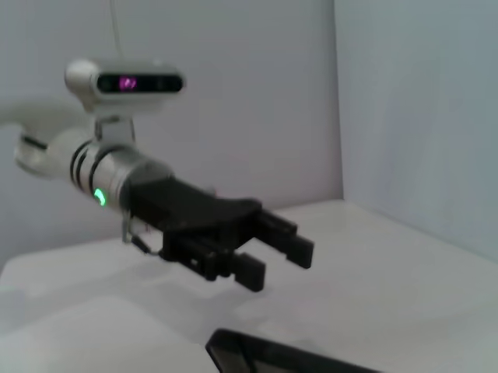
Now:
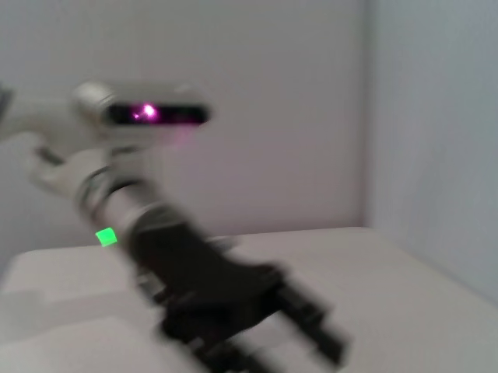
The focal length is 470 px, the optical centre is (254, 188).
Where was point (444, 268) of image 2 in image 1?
[413, 224]
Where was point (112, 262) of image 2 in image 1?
[103, 253]
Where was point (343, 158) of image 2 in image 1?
[311, 136]
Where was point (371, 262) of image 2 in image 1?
[347, 226]
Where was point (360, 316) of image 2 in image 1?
[340, 270]
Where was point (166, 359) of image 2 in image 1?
[166, 324]
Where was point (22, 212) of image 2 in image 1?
[10, 218]
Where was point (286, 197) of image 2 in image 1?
[262, 178]
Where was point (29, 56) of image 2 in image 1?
out of view
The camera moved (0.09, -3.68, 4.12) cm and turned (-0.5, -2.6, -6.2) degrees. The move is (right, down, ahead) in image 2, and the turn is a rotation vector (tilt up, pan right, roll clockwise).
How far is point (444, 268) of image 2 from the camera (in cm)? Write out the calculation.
Match in image 1: (413, 224)
Lens distortion: small
Without the rotation = (413, 224) rotated by (0.5, 2.6, 6.2) degrees = (432, 239)
Disparity in y = 239 - 268 = -29 px
Pixels from centre = 239 - 188 = 51 px
Depth = (focal length * move down - pixels from centre * move ahead) / disparity = (470 * (-3.68) - 51 * 4.12) / (-29) = (-1729.6 - 210.12) / (-29) = -1939.72 / (-29) = 66.9 cm
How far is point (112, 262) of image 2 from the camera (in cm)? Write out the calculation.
Match in image 1: (103, 253)
Lens distortion: small
Without the rotation = (103, 253) rotated by (0.5, 2.6, 6.2) degrees = (121, 233)
Disparity in y = 233 - 262 = -29 px
Pixels from centre = 233 - 188 = 45 px
Depth = (focal length * move down - pixels from centre * move ahead) / disparity = (470 * (-3.68) - 45 * 4.12) / (-29) = (-1729.6 - 185.4) / (-29) = -1915 / (-29) = 66.0 cm
